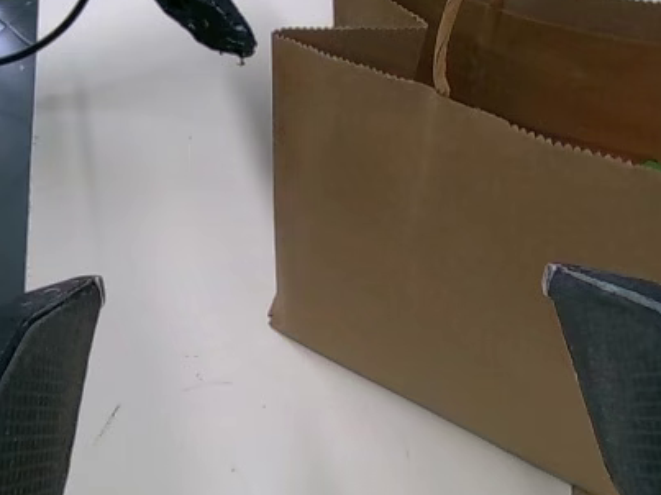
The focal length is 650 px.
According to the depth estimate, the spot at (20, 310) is 77 mm from the camera.
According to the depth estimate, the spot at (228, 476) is 266 mm from the camera.
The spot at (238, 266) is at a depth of 327 mm.
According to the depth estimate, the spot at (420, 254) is 211 mm from the camera.
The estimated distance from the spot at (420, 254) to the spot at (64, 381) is 144 mm.
